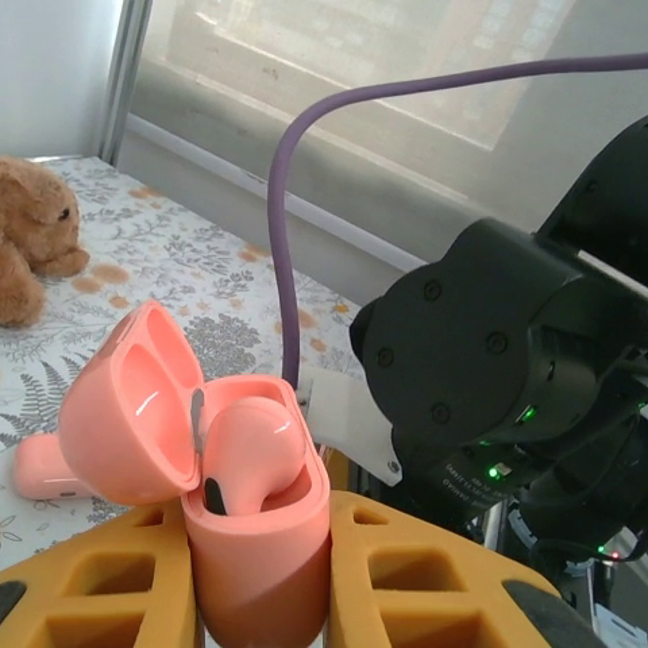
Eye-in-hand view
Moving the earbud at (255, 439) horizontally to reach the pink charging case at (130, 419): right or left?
Left
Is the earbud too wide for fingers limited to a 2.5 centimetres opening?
Nope
